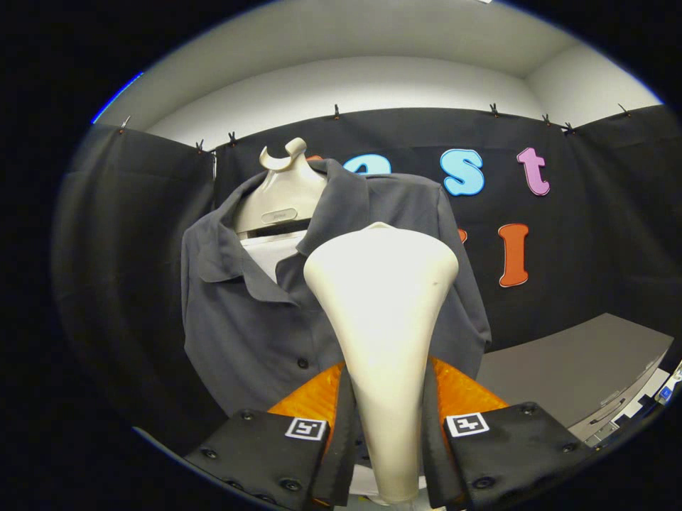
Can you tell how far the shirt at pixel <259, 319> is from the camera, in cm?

about 25 cm

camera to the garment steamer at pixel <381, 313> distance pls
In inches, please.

about 4 in

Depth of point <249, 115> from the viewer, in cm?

about 99 cm

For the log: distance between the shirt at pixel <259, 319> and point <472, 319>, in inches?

about 10 in

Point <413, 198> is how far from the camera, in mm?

about 250 mm

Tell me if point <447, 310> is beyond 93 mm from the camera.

yes

